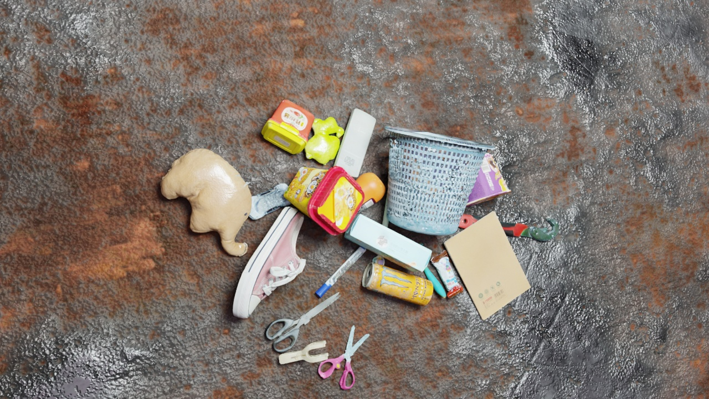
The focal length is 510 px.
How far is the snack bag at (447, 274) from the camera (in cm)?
114.0
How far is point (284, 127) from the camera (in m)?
1.00
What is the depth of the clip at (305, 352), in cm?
101.9
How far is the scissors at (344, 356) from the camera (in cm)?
106.9
